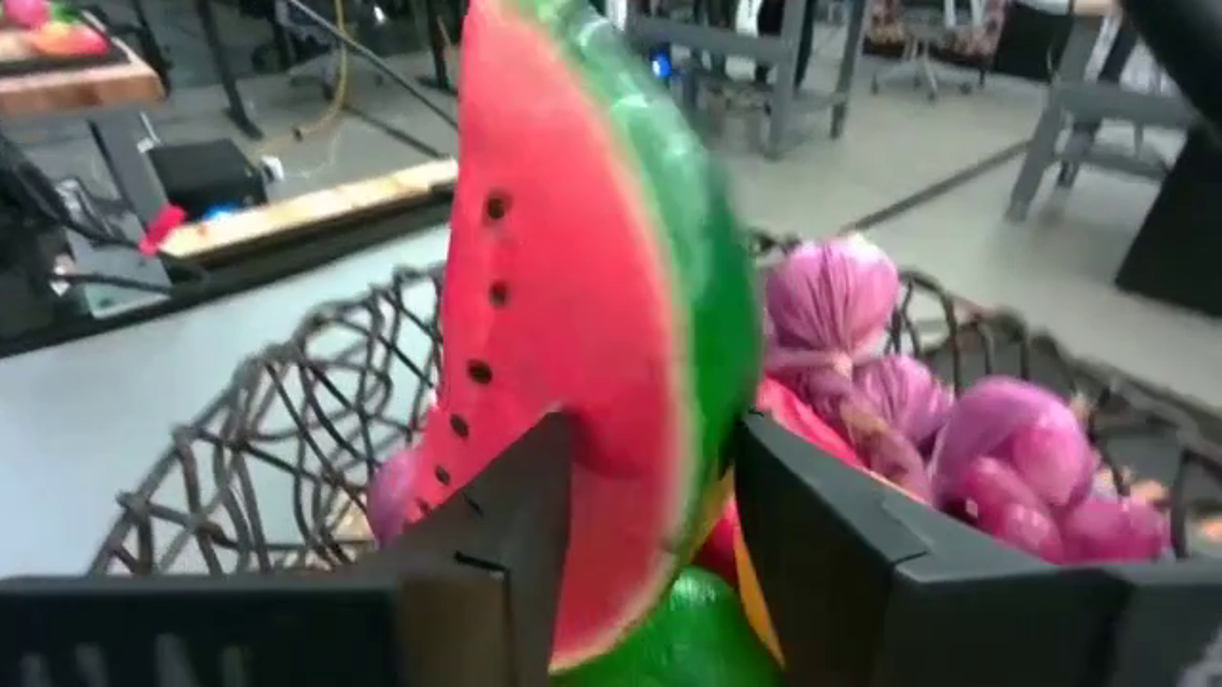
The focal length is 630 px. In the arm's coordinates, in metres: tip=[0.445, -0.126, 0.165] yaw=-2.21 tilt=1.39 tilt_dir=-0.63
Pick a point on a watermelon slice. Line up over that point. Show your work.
Watermelon slice: pixel (573, 363)
Spot straight below the gripper: (666, 445)
Gap right in the image: about -0.016 m
Gap up in the image: about -0.004 m
Image right, in the arm's axes = (cos(yaw), sin(yaw)) = (cos(-2.21), sin(-2.21)) = (-0.597, -0.803)
Image up, in the arm's axes = (-sin(yaw), cos(yaw)) = (0.803, -0.597)
Move = gap right * image right + gap up * image up = -0.016 * (-0.597, -0.803) + (-0.004) * (0.803, -0.597) = (0.006, 0.015) m
New position = tip + move = (0.445, -0.126) + (0.006, 0.015) = (0.451, -0.111) m
Length of the move = sqrt(0.006^2 + 0.015^2) = 0.016 m
Lined up before moving (within 0.02 m)? 0.016 < 0.02, so yes
